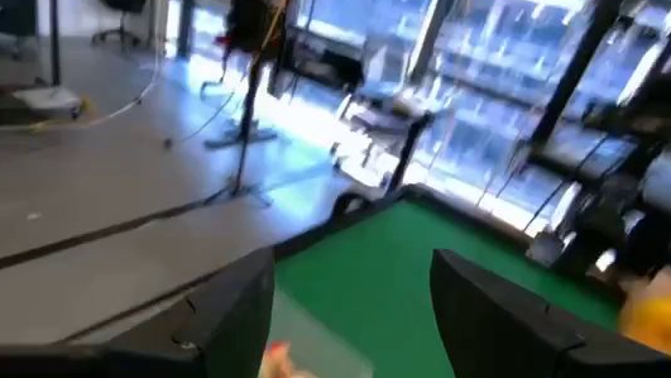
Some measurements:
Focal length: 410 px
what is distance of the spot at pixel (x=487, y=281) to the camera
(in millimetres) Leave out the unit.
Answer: 83
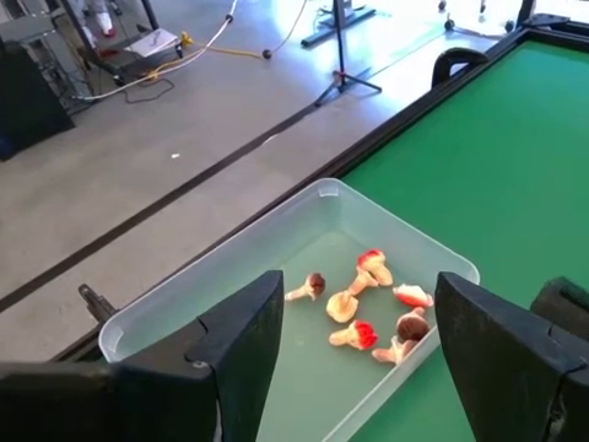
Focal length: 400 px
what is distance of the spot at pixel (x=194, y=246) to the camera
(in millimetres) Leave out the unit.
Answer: 1625
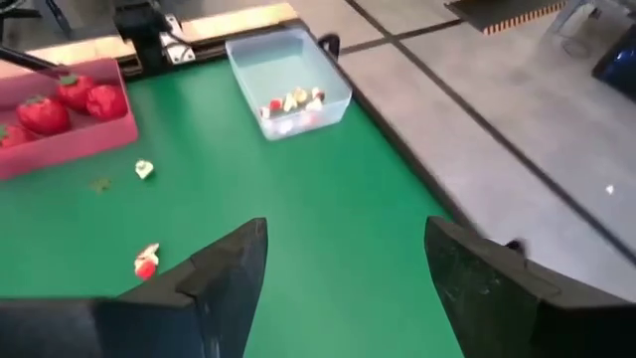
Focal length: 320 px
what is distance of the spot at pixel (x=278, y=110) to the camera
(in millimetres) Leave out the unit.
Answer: 697
